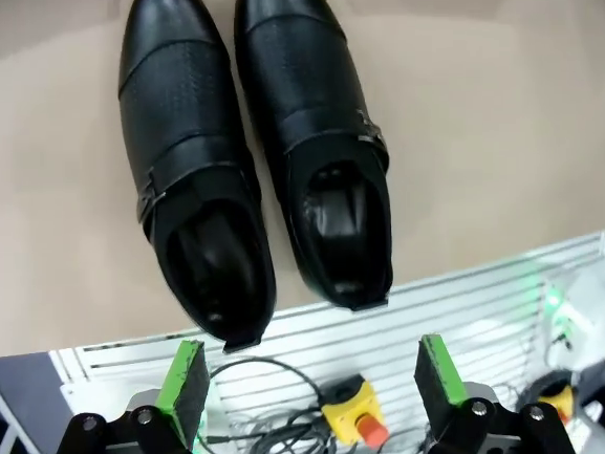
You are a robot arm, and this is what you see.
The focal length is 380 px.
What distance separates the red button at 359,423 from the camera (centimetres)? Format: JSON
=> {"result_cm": 49.0}
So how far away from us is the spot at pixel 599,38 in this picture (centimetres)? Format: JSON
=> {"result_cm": 33.6}
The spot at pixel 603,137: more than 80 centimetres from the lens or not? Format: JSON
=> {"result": false}
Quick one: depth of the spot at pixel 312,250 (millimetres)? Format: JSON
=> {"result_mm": 237}
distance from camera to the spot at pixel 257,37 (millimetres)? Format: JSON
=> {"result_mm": 238}
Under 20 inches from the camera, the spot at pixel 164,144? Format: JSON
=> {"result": true}
